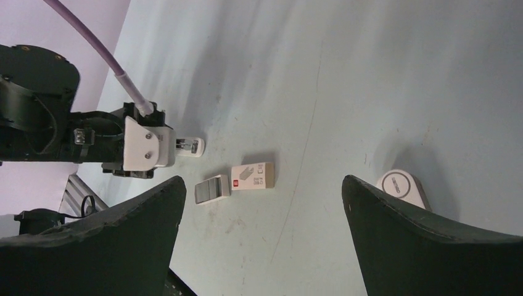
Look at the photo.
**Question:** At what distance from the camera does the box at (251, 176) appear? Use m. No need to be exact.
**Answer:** Maybe 0.31 m.

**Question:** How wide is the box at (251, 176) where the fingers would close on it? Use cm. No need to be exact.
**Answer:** Around 3 cm across.

